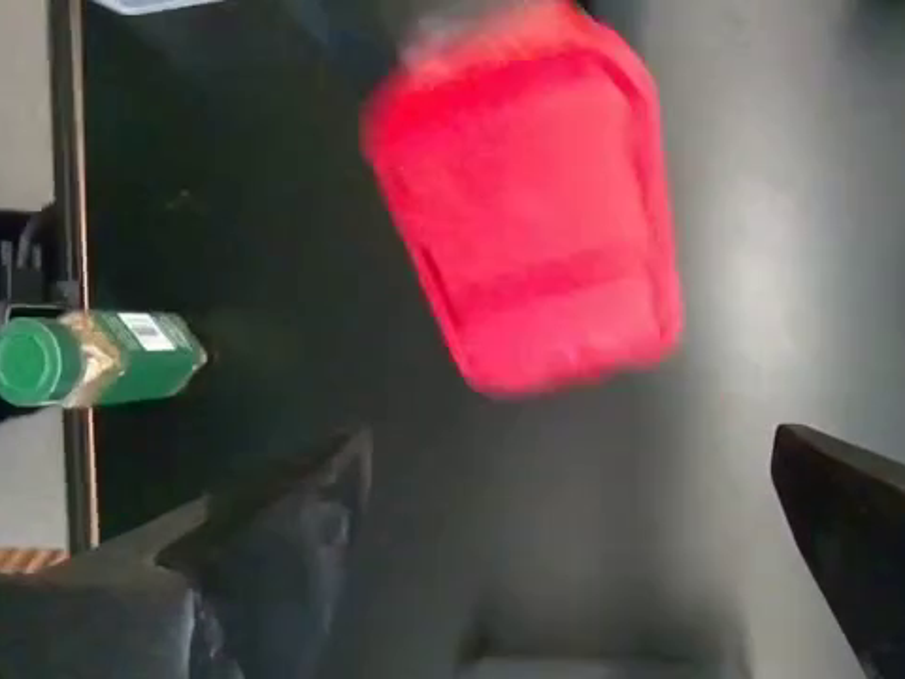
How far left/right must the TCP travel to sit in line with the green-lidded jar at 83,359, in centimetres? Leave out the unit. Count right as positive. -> -23.9
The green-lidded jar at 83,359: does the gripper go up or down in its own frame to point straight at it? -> down
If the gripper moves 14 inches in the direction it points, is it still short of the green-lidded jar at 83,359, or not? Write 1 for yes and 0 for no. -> 0
